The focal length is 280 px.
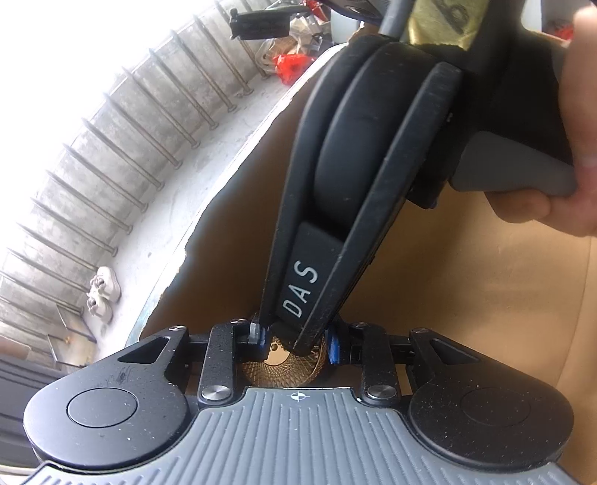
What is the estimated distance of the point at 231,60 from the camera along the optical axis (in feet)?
3.938

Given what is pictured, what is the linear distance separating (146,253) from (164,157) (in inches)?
20.17

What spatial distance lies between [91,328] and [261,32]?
153.3cm

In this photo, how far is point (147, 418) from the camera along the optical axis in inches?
1.83

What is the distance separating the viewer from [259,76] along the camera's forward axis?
1352mm

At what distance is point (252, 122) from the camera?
119.1 centimetres

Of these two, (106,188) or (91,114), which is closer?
(91,114)

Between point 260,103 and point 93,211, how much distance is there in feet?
3.286

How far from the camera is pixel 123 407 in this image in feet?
0.156

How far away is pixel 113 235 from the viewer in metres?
1.239

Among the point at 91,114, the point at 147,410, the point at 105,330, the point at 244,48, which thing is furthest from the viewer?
the point at 244,48

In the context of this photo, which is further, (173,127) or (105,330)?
(173,127)

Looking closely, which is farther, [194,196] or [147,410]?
[194,196]

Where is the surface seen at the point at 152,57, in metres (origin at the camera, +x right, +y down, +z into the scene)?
(-0.699, -0.894, 0.922)

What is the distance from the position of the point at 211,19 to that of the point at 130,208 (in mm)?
1069

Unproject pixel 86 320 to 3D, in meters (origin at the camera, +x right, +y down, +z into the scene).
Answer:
(-1.175, 0.379, 1.145)

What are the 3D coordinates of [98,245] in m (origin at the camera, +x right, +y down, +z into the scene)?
(-1.082, -0.027, 1.188)

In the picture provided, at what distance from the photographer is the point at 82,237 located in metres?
1.101

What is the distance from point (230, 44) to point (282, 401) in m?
1.595

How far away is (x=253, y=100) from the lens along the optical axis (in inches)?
50.31

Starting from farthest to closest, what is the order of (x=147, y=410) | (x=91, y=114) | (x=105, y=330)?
(x=105, y=330)
(x=91, y=114)
(x=147, y=410)

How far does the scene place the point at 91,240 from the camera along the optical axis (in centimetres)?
114.4

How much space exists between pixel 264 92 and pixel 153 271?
1.025 meters
